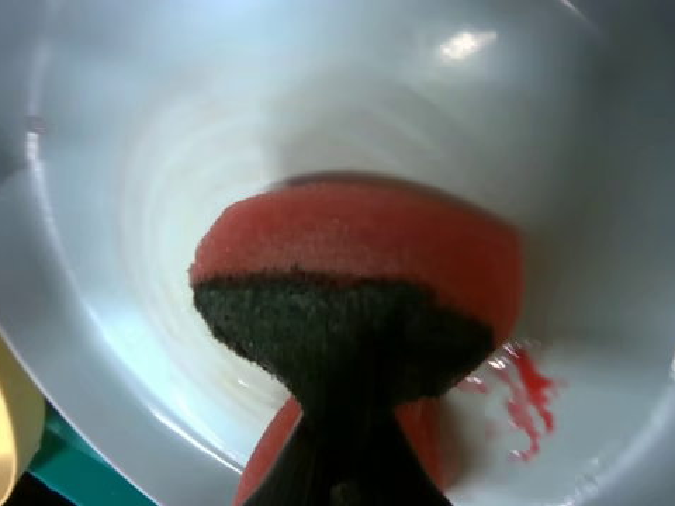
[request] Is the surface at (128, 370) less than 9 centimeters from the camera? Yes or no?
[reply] no
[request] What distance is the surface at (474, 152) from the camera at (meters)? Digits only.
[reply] 0.081
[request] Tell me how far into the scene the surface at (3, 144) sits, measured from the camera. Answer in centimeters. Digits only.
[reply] 11.8
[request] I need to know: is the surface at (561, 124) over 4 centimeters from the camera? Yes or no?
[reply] yes
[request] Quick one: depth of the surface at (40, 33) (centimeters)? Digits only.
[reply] 10.1
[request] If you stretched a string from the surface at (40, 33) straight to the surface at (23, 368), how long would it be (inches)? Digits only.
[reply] 4.5
